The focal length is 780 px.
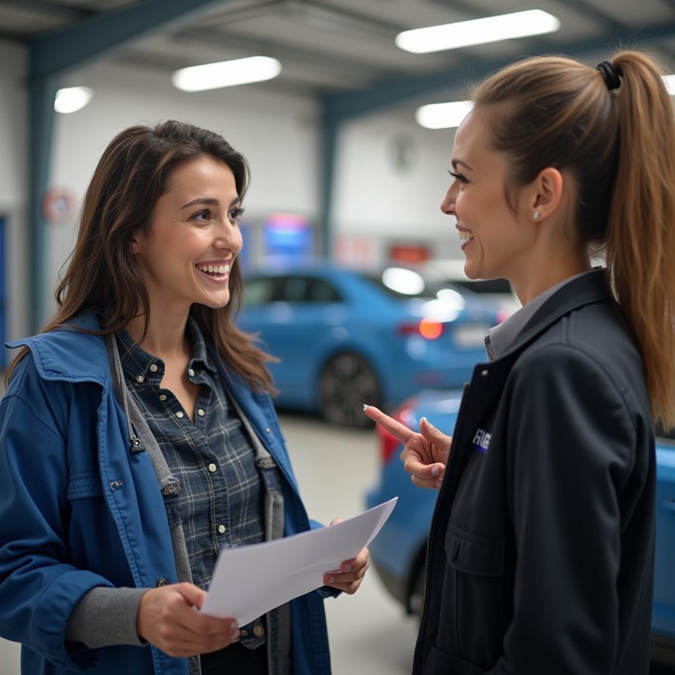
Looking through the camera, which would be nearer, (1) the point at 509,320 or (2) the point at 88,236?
(1) the point at 509,320

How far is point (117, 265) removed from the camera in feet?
5.58

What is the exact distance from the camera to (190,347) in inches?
75.4

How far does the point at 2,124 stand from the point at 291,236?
18.2ft

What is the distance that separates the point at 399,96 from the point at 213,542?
1244cm

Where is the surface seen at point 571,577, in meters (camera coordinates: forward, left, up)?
(1.06, -0.32, -0.33)

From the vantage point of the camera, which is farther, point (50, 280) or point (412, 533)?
point (50, 280)

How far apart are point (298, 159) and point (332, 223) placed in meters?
1.33

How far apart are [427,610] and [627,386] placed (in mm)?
494

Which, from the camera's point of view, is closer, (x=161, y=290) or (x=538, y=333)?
(x=538, y=333)

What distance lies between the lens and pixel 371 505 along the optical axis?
3.35m

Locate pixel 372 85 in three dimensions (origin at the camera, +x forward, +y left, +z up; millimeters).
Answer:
(13898, -613, 4468)

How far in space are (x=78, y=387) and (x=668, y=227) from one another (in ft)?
3.54

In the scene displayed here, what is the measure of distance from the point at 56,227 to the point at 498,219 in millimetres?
10543

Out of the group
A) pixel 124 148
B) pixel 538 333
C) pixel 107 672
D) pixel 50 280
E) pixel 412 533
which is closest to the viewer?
pixel 538 333

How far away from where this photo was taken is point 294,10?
9.48m

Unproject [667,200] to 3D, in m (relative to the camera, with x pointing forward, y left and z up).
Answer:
(1.23, -0.52, 0.21)

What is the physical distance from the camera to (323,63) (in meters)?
12.4

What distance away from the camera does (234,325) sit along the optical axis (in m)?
2.04

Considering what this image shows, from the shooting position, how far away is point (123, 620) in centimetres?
132

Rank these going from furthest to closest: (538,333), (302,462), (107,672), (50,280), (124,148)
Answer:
1. (50,280)
2. (302,462)
3. (124,148)
4. (107,672)
5. (538,333)

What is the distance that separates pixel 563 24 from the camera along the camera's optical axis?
1028 cm

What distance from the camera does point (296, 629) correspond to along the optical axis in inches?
68.8
